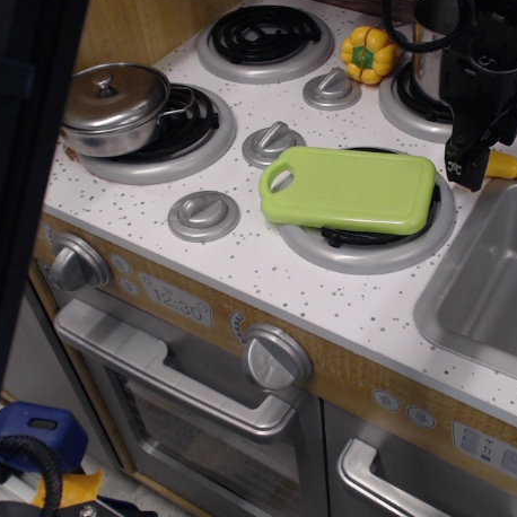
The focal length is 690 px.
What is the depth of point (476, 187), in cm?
51.1
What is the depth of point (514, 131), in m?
0.53
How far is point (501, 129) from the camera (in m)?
0.54
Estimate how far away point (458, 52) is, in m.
0.45
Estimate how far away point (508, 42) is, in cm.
42.1
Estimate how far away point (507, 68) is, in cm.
43.5
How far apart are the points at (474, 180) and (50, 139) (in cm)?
37.0
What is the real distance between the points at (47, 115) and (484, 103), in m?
0.35
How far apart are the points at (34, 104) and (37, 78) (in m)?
0.006
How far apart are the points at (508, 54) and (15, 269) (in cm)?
33.8
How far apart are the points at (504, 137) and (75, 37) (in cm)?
42.8
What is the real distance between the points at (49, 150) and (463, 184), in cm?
38.9
